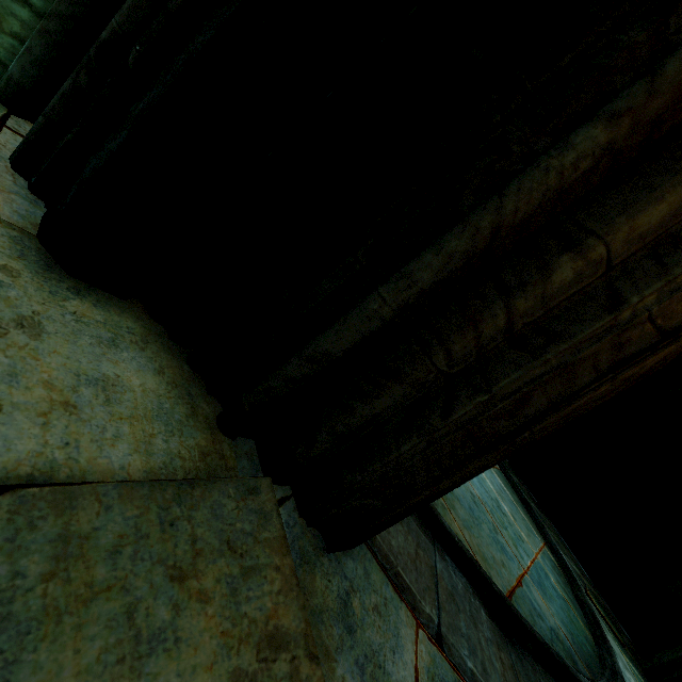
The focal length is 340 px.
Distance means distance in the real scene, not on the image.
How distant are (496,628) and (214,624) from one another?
211 cm

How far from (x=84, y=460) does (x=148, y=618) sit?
0.35 metres

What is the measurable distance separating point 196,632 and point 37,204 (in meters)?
1.35

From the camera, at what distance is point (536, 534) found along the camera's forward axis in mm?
6371

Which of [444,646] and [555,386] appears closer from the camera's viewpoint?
[555,386]

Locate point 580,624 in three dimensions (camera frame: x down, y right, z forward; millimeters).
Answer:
(3627, 3056, 4355)

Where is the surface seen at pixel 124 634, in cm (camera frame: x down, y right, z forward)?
(46, -34, 54)

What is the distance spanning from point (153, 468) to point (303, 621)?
50 centimetres

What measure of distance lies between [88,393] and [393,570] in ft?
4.55

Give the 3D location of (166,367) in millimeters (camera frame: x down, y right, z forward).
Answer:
(85, -567, 1109)

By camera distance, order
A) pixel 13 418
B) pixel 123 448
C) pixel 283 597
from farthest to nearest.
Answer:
1. pixel 123 448
2. pixel 283 597
3. pixel 13 418

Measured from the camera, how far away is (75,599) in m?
0.53

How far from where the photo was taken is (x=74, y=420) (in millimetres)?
765

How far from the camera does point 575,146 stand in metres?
0.83

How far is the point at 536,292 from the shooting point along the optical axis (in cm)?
95

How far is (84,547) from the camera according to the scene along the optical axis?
578mm

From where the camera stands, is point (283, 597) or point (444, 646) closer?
point (283, 597)

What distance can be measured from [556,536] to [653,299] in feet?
33.9

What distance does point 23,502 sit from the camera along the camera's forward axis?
563 millimetres

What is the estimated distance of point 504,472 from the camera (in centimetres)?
838

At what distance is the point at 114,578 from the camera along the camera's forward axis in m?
0.58

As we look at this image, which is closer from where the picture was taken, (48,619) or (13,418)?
(48,619)

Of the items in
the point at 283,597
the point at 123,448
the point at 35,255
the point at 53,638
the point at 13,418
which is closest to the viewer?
the point at 53,638
